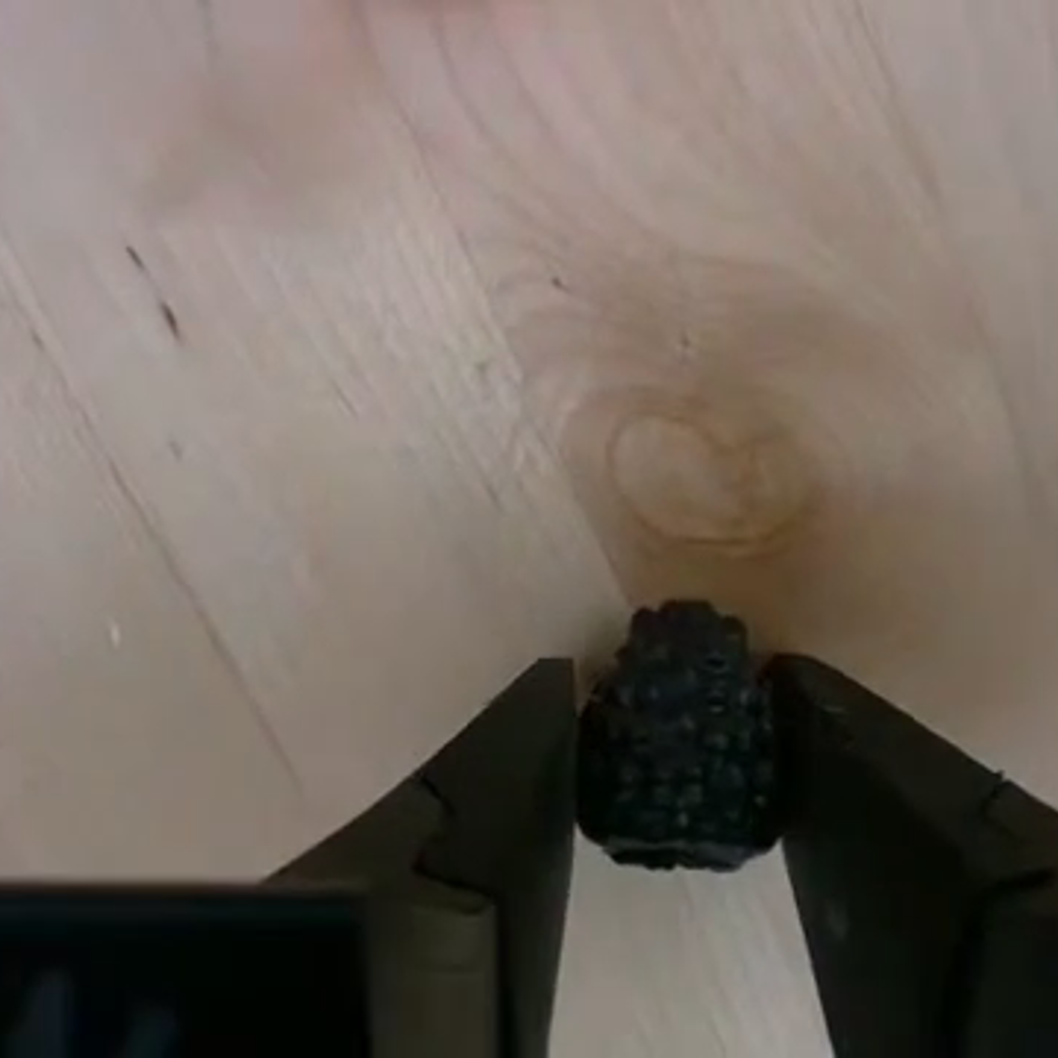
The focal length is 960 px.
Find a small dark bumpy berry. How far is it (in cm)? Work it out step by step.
Pixel: (677, 733)
Edge pixels: (680, 601), (680, 868)
Size in the image = 868 - 601 = 267 px
True size ~ 2.6 cm
Depth = focal length * true size / size in the image = 960 * 2.6 / 267 = 9.3 cm
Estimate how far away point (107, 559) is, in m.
0.10
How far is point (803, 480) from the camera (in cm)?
9.2
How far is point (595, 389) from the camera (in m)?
0.09
